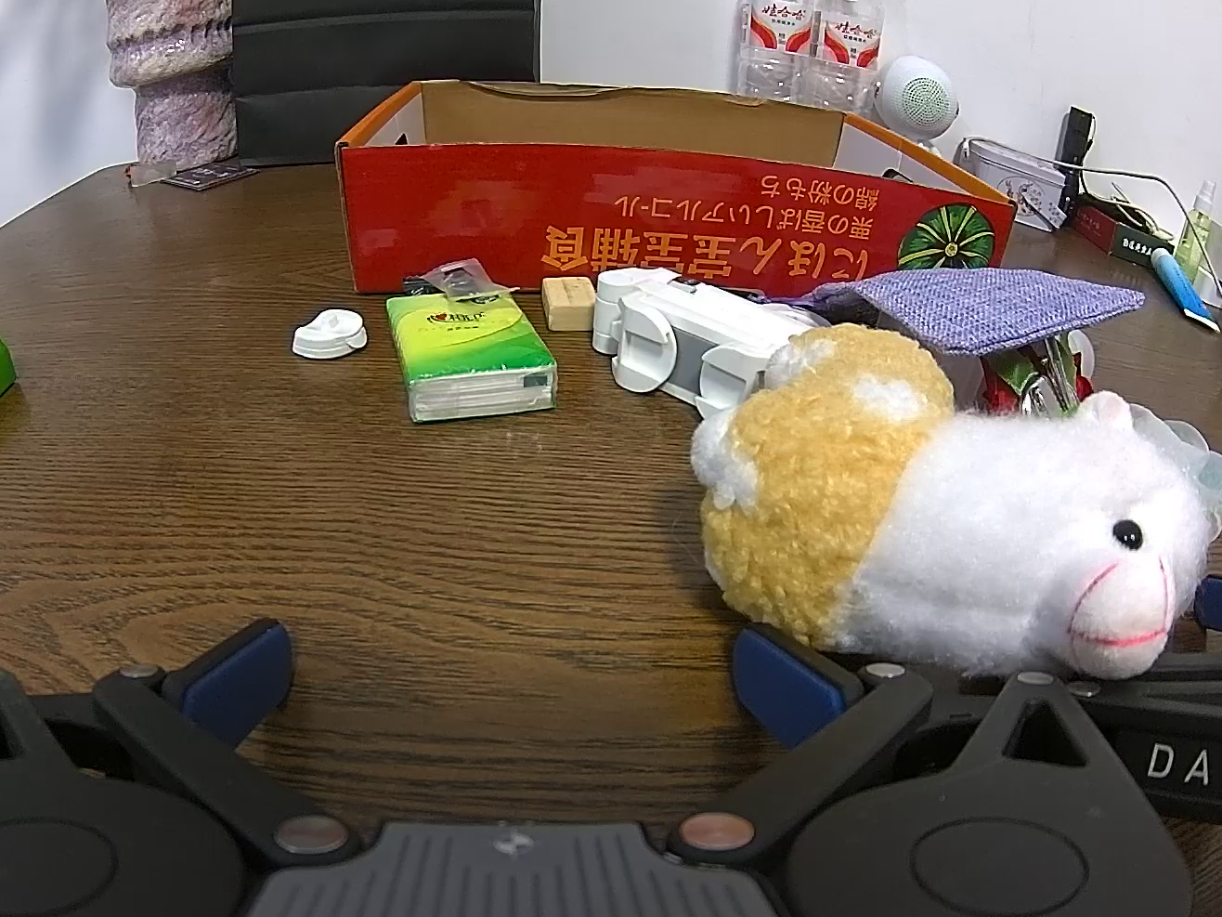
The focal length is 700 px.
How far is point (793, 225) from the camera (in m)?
0.275
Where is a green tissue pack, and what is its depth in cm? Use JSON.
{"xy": [469, 356], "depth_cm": 22.2}
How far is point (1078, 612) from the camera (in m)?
0.085
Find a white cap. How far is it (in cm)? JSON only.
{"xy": [329, 331], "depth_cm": 25.8}
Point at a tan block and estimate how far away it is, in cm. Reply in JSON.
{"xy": [567, 303], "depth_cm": 27.2}
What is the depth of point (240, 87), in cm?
47.8
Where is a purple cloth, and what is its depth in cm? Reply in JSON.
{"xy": [984, 310], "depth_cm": 18.4}
